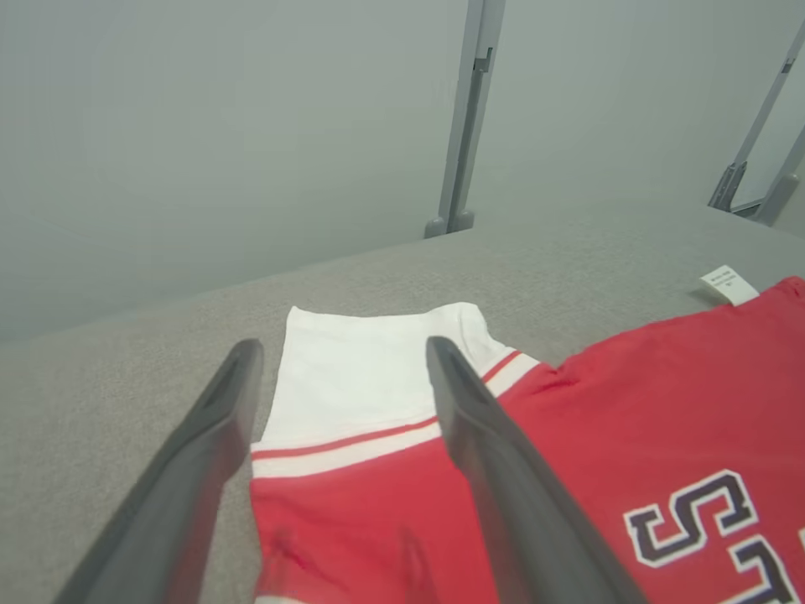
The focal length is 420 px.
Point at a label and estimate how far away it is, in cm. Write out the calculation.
Pixel: (722, 279)
Edge pixels: (712, 271), (749, 299)
Size in the image = √((749 − 712)² + (299 − 271)²) = 46 px
Real size ≈ 3.3 cm
Depth = focal length × real size ÷ size in the image = 420 × 3.3 ÷ 46 = 30.1 cm
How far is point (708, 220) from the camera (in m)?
0.45
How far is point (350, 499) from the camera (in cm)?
17.2
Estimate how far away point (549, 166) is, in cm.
80.2
